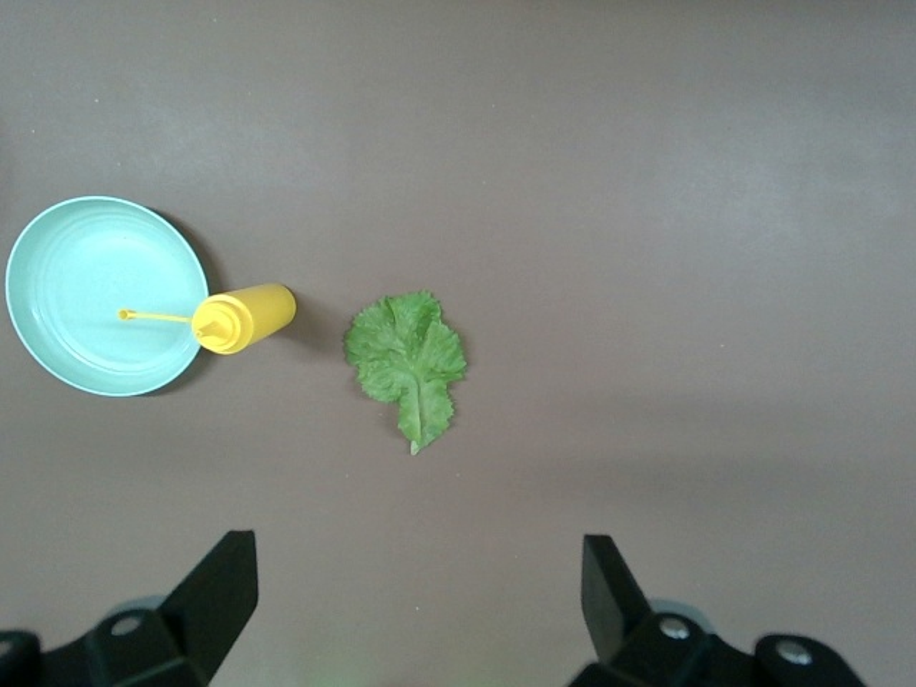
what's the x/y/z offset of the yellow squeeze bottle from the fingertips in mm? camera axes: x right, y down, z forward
(-160, -82, 270)

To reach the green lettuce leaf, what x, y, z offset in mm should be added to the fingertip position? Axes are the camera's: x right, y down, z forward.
(-45, -47, 408)

